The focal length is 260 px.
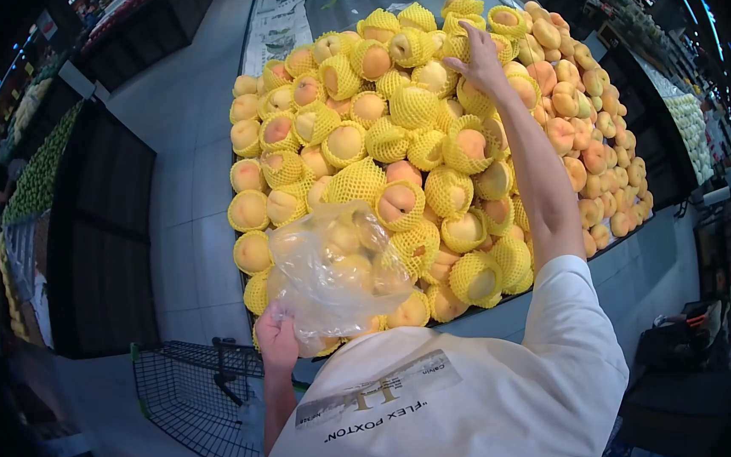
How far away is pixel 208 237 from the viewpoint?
1.42 metres

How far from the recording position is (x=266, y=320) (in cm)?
34.2

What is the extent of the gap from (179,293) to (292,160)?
1449mm

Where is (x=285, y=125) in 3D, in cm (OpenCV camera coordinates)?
(-16.5, -21.1, 49.0)

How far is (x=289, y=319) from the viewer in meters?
0.35

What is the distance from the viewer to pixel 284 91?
1.657ft

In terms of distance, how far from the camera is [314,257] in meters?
0.27

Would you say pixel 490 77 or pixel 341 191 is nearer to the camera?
pixel 490 77

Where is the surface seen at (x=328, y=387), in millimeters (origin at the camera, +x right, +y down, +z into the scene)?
(-50, 213, 303)

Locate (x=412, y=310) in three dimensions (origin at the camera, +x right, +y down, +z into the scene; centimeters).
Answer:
(8.8, 15.6, 47.4)

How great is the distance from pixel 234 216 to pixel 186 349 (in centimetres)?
80.3

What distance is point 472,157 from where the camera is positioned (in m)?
0.38

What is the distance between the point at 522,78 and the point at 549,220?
12.04 inches

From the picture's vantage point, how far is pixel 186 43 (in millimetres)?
1671

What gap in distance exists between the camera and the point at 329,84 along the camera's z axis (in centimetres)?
47.8

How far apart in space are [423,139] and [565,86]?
41.1 cm

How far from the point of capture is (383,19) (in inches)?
17.60

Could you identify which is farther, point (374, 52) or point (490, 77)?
point (374, 52)

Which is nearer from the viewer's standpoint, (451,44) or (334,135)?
(451,44)

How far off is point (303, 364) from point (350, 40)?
2.619ft

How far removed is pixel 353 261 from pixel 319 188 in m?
0.15
